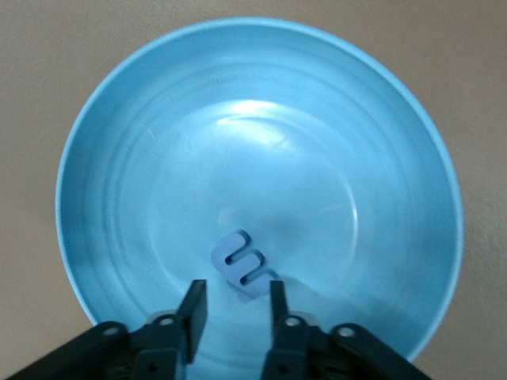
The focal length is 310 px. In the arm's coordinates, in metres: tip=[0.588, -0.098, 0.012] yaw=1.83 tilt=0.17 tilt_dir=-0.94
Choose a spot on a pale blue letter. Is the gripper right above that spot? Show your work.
Pale blue letter: at (245, 265)
Spot straight below the gripper: (240, 300)
Offset right in the image ≈ 0.004 m
Offset up in the image ≈ 0.022 m
Image right, in the arm's axes = (cos(yaw), sin(yaw)) = (cos(1.83), sin(1.83)) = (-0.256, 0.967)
Image up, in the arm's axes = (-sin(yaw), cos(yaw)) = (-0.967, -0.256)
Move = offset right × image right + offset up × image up = 0.004 × (-0.256, 0.967) + 0.022 × (-0.967, -0.256) = (-0.022, -0.002) m
Target = tip + move = (0.588, -0.098) + (-0.022, -0.002) = (0.566, -0.100) m
Distance to move = √((-0.022)² + (-0.002)²) = 0.022 m
Lined up (within 0.02 m)? 0.022 ≥ 0.02, so no
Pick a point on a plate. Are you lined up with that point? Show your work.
Plate: at (380, 143)
Spot straight below the gripper: (240, 300)
Offset right in the image ≈ 0.069 m
Offset up in the image ≈ 0.086 m
Image right, in the arm's axes = (cos(yaw), sin(yaw)) = (cos(1.83), sin(1.83)) = (-0.256, 0.967)
Image up, in the arm's axes = (-sin(yaw), cos(yaw)) = (-0.967, -0.256)
Move = offset right × image right + offset up × image up = 0.069 × (-0.256, 0.967) + 0.086 × (-0.967, -0.256) = (-0.101, 0.045) m
Target = tip + move = (0.588, -0.098) + (-0.101, 0.045) = (0.487, -0.053) m
Distance to move = √((-0.101)² + 0.045²) = 0.111 m
Lined up (within 0.02 m)? 0.111 ≥ 0.02, so no
